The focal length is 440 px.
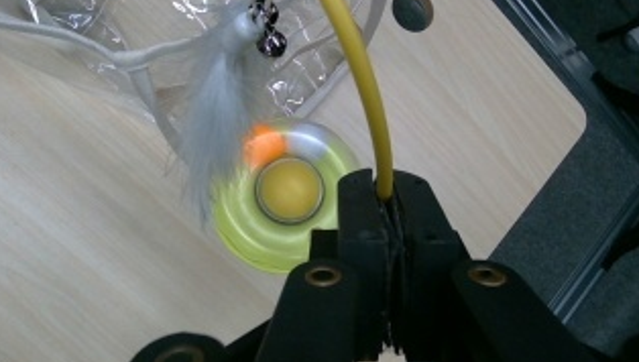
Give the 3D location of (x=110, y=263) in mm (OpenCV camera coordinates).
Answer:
(-185, 73, 402)

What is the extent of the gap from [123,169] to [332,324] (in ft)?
1.279

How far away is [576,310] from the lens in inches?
51.50

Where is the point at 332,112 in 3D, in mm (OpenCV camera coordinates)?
(14, -70, 455)

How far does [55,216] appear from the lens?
39.4 centimetres

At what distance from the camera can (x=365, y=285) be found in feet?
0.270

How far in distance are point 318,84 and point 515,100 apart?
0.238 m

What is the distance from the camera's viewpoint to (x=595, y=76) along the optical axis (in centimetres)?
131.3

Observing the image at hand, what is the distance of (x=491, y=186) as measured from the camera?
0.495 metres

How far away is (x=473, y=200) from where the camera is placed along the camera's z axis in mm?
489

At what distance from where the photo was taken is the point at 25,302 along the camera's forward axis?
0.386m

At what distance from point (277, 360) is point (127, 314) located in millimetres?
398

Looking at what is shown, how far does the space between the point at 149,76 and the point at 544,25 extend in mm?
1357

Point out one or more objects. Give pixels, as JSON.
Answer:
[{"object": "white feather", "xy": [216, 108]}, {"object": "small orange ball", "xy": [263, 147]}, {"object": "yellowish dome", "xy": [287, 188]}]

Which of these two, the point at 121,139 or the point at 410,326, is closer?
the point at 410,326

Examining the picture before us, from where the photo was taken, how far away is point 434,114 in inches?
18.97

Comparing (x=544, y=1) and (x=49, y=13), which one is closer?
(x=49, y=13)

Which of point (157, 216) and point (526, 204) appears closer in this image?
point (157, 216)
